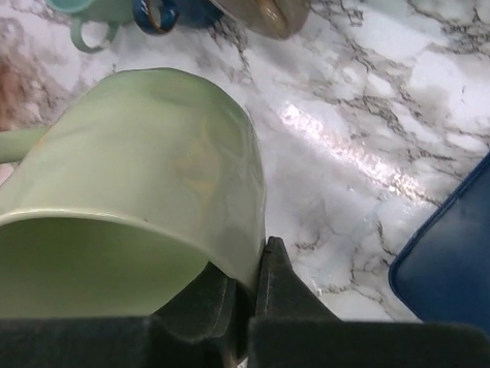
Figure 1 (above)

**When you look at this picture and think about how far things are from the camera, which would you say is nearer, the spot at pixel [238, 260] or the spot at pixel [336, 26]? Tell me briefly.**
The spot at pixel [238, 260], by the look of it.

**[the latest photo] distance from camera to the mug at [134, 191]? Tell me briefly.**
10.0 cm, roughly.

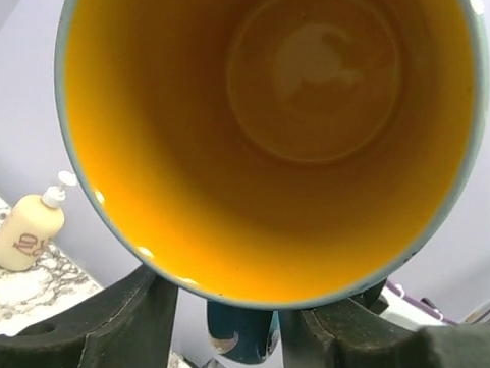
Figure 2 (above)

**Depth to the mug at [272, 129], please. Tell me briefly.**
About 16.9 cm from the camera.

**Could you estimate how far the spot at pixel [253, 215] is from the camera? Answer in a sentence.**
Its depth is about 12.7 cm.

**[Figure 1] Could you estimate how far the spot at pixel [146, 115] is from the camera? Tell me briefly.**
Depth: 12.4 cm.

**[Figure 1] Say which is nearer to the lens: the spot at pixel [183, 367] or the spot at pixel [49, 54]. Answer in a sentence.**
The spot at pixel [183, 367] is closer.

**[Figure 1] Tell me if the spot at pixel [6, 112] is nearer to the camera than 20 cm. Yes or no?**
No

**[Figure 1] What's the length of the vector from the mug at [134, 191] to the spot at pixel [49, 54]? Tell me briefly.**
Close to 39.0 cm.

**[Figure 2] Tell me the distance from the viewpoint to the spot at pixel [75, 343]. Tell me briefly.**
Roughly 6.0 cm from the viewpoint.

